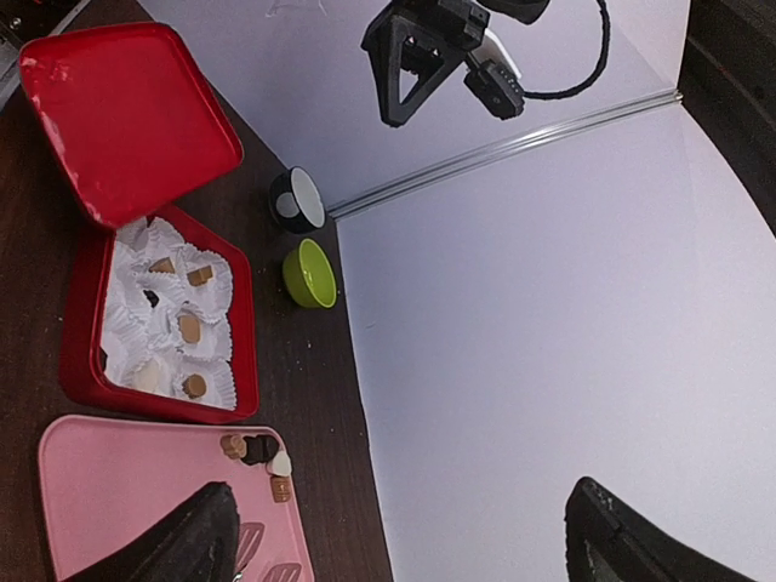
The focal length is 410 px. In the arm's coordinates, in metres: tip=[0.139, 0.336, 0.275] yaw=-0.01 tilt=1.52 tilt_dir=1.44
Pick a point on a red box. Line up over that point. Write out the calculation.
Red box: pixel (85, 382)
Spot straight below the gripper: (14, 524)
Gap right in the picture ≈ -0.020 m (measured in the arm's xy plane; from this camera angle, the point appears right of the landing spot)
Gap up in the picture ≈ 0.106 m
Picture right, in the arm's axes = (cos(yaw), sin(yaw)) = (cos(-0.01), sin(-0.01)) = (1.000, -0.010)
Picture up, in the arm's axes = (-sin(yaw), cos(yaw)) = (0.010, 1.000)
Move = gap right * picture right + gap up * picture up = -0.020 * (1.000, -0.010) + 0.106 * (0.010, 1.000) = (-0.019, 0.106) m
Goal = tip + move = (0.139, 0.336) + (-0.019, 0.106) = (0.120, 0.442) m
Distance to move = sqrt((-0.019)^2 + 0.106^2) = 0.108 m
Lined up to begin with (within 0.02 m)? 0.108 >= 0.02, so no
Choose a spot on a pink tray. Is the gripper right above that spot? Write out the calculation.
Pink tray: pixel (114, 475)
Spot straight below the gripper: (14, 524)
Gap right in the picture ≈ 0.050 m
Gap up in the picture ≈ 0.083 m
Picture right, in the arm's axes = (cos(yaw), sin(yaw)) = (cos(-0.01), sin(-0.01)) = (1.000, -0.010)
Picture up, in the arm's axes = (-sin(yaw), cos(yaw)) = (0.010, 1.000)
Move = gap right * picture right + gap up * picture up = 0.050 * (1.000, -0.010) + 0.083 * (0.010, 1.000) = (0.051, 0.083) m
Goal = tip + move = (0.139, 0.336) + (0.051, 0.083) = (0.190, 0.419) m
Distance to move = sqrt(0.051^2 + 0.083^2) = 0.097 m
Lined up (within 0.02 m)? 0.097 >= 0.02, so no
